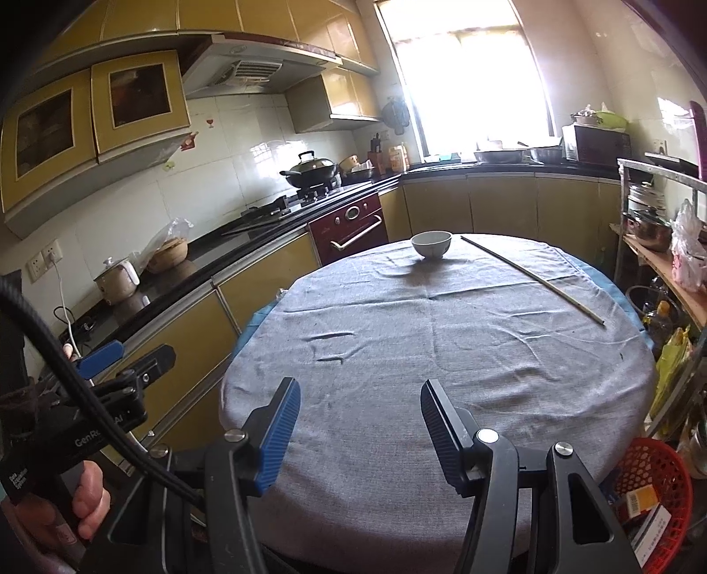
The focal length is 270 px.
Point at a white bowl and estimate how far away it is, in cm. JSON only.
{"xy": [431, 243], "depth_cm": 67.5}
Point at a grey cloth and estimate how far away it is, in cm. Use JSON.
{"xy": [362, 497], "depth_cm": 24.4}
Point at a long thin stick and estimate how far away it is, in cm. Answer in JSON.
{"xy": [570, 300], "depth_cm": 41.3}
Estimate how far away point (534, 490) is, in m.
0.061
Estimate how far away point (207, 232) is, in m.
1.157
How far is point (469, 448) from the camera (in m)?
0.075
